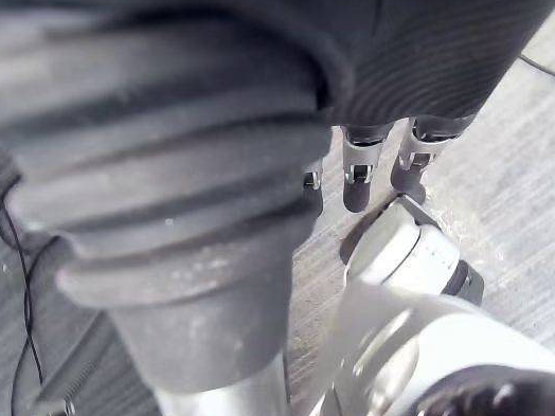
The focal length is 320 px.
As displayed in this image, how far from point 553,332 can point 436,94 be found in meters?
0.641

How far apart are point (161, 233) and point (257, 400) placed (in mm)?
42

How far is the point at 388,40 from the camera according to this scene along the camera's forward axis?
0.067m

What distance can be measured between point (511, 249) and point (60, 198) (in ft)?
2.081

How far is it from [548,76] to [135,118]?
66.1cm

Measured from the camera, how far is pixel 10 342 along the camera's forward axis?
0.675 meters

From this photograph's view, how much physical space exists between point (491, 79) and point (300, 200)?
7.2 cm

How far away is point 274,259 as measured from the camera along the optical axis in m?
0.061

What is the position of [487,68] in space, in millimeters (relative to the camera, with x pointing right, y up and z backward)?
(55, 36, -87)

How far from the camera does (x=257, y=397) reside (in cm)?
6.5

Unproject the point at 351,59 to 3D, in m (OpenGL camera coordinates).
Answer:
(0.015, 0.030, -0.068)

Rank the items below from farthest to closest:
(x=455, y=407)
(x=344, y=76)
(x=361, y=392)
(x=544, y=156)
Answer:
1. (x=544, y=156)
2. (x=361, y=392)
3. (x=455, y=407)
4. (x=344, y=76)

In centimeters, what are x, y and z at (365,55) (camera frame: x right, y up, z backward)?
(1.8, 3.1, -6.8)

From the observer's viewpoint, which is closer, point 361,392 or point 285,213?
point 285,213

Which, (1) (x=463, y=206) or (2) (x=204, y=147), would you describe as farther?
(1) (x=463, y=206)

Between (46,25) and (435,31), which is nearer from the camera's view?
(46,25)

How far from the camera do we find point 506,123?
518mm

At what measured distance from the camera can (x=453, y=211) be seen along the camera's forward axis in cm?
53.3

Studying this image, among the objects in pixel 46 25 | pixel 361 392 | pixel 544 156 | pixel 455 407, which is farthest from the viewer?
pixel 544 156

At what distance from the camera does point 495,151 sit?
0.521 metres

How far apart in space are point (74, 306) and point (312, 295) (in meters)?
0.499

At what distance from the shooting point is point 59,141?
51mm

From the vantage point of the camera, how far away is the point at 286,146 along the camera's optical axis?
0.203 ft
